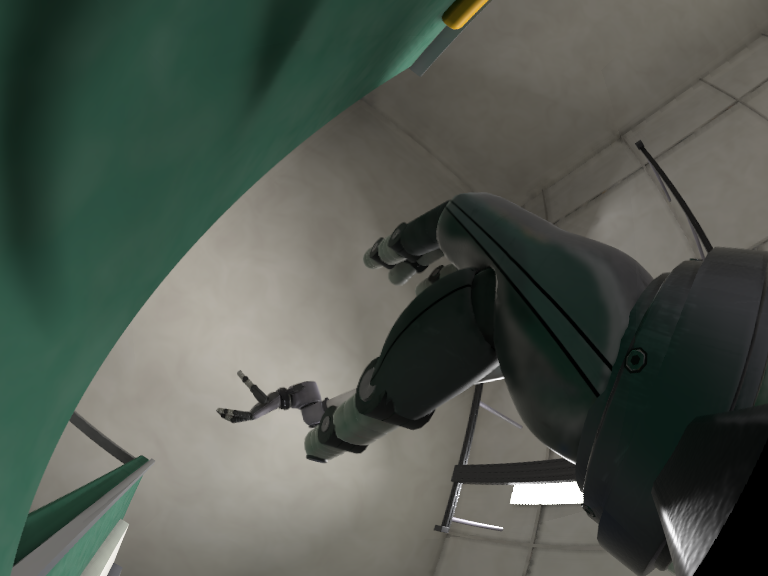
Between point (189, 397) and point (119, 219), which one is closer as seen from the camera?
point (119, 219)

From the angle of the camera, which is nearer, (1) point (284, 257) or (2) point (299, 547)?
(2) point (299, 547)

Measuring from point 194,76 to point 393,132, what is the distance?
5.314m

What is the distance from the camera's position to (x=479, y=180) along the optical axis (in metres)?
5.218

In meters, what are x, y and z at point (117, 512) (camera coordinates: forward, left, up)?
(0.578, 0.834, -0.702)

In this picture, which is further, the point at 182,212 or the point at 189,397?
the point at 189,397

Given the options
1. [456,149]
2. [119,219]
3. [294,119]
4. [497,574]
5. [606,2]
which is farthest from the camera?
[456,149]

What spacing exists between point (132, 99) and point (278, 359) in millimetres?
2551

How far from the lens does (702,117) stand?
220.8cm

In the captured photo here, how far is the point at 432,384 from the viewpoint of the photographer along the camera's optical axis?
0.272ft

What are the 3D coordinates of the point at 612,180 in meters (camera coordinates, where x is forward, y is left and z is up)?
(3.439, -3.110, 1.463)

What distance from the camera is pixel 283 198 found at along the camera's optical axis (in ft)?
10.049

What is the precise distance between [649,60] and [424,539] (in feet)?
21.349

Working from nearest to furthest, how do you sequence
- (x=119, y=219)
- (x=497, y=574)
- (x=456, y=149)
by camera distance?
(x=119, y=219)
(x=497, y=574)
(x=456, y=149)

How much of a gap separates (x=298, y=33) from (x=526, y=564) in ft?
9.650

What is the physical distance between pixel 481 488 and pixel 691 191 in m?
3.759

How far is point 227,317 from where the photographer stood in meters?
2.304

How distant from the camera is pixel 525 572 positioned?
5.239ft

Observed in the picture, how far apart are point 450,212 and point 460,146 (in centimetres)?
542.9

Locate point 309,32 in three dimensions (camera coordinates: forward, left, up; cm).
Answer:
(11.8, 3.6, 12.3)

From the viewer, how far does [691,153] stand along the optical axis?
2284 mm

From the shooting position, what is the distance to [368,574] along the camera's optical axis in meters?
1.945

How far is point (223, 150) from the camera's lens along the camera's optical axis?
0.458 ft
